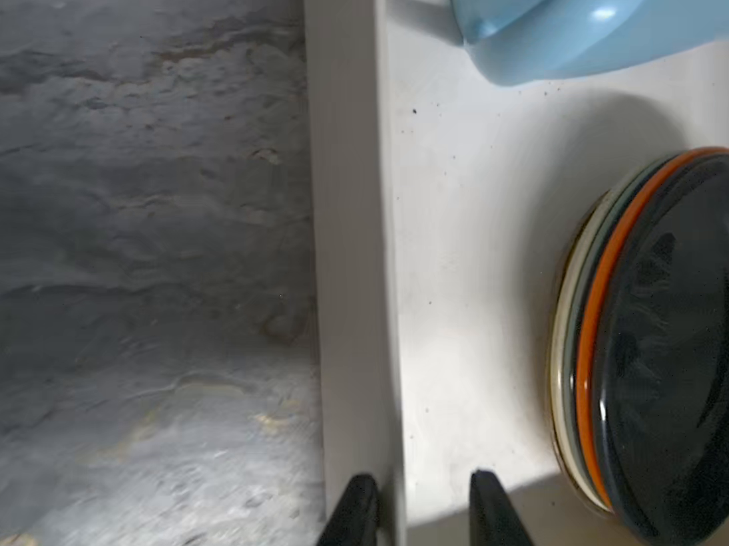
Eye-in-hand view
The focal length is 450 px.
Operator: Which is farther from the spot the photo was taken from, the point at (552, 189) or the point at (50, 90)?
Robot: The point at (552, 189).
Operator: In terms of depth, which comes first from the camera: the point at (355, 515) or the point at (216, 384)?
Robot: The point at (355, 515).
Operator: depth from camera for the point at (473, 275)
Answer in cm. A rough figure will do. Say it as you would aloud.
Robot: Seventeen centimetres.
Operator: I want to know how far the point at (443, 205) is from the camera. Answer in cm. A rough figure will do. Say it as you would aloud.
Robot: Sixteen centimetres.
Operator: Is distance camera to the point at (13, 528) smaller than 23 centimetres? (yes/no)
Robot: Yes.
Operator: what's the real distance the point at (355, 515) to the point at (473, 275)
Answer in cm. A rough figure will do. Say it as you would aloud.
Robot: Ten centimetres.
